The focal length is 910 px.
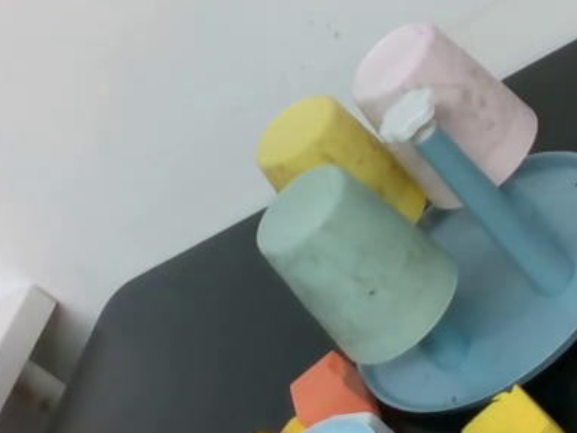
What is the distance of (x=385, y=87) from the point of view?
453 millimetres

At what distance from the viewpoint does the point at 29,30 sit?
2.361 ft

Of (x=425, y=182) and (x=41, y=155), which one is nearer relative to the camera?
(x=425, y=182)

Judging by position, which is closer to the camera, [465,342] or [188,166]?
[465,342]

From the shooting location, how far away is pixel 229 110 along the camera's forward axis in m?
0.73

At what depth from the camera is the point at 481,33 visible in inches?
24.96

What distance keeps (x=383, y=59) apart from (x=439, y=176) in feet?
0.22

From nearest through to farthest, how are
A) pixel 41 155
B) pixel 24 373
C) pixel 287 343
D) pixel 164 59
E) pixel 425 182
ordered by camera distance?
pixel 425 182, pixel 287 343, pixel 164 59, pixel 41 155, pixel 24 373

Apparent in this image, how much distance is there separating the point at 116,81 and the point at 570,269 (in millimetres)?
416

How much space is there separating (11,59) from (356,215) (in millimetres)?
431

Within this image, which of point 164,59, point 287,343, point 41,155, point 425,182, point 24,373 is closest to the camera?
point 425,182

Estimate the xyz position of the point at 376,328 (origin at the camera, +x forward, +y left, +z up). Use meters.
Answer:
(0.437, -0.043, -0.054)

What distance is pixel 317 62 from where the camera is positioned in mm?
679

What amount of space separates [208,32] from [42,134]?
202 mm

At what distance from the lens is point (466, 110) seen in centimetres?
45.1

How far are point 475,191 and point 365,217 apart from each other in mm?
58

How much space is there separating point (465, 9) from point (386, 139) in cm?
23.1

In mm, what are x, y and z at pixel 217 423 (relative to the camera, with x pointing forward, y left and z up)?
(609, 48, -139)

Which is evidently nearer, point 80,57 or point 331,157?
point 331,157

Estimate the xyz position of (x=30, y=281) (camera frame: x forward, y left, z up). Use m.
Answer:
(0.951, 0.265, -0.068)

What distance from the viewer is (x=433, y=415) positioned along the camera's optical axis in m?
0.47

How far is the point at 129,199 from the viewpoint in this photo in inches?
32.65

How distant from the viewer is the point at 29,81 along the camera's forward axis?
2.484ft
